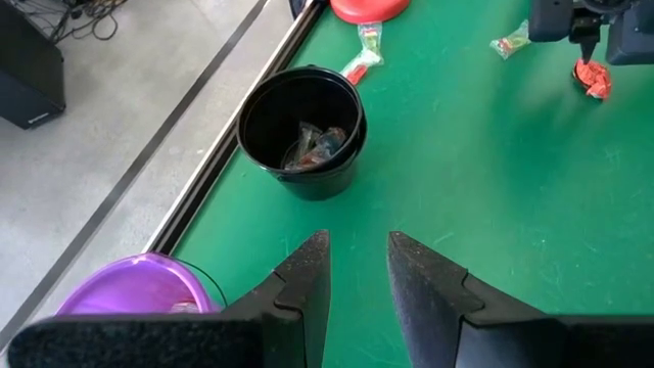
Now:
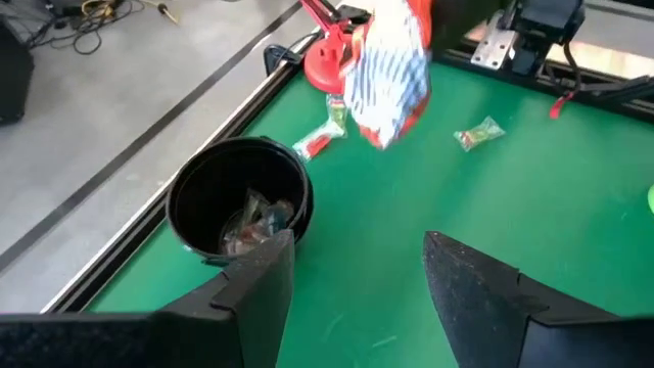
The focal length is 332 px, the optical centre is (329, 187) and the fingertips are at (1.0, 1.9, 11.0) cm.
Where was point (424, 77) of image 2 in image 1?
out of view
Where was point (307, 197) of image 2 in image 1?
[360, 118]
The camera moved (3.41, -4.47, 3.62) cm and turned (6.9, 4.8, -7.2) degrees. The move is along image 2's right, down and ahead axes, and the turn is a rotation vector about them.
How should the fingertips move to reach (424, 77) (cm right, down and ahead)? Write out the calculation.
Match in image 1: out of view, so can't triangulate
Depth by eye ≈ 9.2 cm
Right of the camera = (x - centre x) × depth / focal length = (424 - 329) × 9.2 / 332 = 2.6 cm
Down from the camera = (y - centre y) × depth / focal length = (77 - 187) × 9.2 / 332 = -3.0 cm
Offset = (right, down, depth) - fingertips = (2.6, -3.0, 9.2) - (1.0, 1.9, 11.0) = (1.6, -4.9, -1.8) cm
Between the fingers? no
